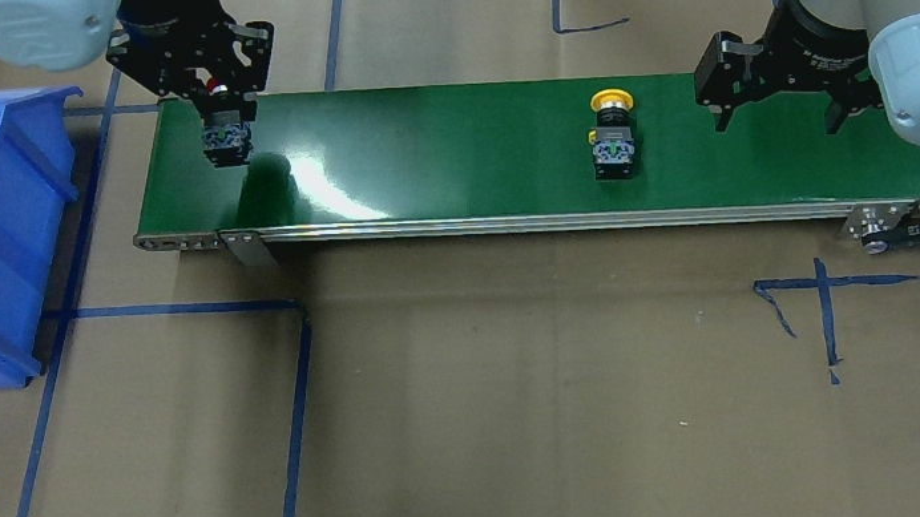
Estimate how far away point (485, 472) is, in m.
0.816
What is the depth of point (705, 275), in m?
0.885
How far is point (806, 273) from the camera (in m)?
0.877
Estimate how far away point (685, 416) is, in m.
0.829
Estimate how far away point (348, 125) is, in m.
0.899
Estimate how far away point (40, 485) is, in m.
0.834
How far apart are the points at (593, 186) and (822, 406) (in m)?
0.285
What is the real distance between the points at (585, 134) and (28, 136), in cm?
52.6
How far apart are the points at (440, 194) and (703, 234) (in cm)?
25.7
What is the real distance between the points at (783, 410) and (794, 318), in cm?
9.1
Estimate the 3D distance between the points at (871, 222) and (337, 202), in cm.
49.6
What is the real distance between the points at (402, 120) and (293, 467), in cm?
34.2
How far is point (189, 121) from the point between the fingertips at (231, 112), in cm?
9.7
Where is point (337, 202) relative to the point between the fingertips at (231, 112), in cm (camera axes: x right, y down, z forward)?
8.9, 7.8, 2.7
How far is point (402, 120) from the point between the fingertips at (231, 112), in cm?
15.7
